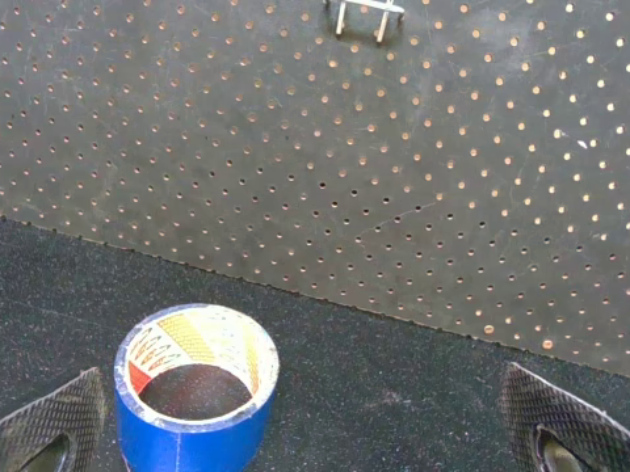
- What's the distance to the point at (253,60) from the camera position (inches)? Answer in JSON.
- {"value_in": 12.2}
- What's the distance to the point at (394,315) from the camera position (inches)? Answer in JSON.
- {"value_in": 14.8}
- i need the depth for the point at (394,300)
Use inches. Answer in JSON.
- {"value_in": 14.6}
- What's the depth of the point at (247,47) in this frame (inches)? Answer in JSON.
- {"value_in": 12.1}
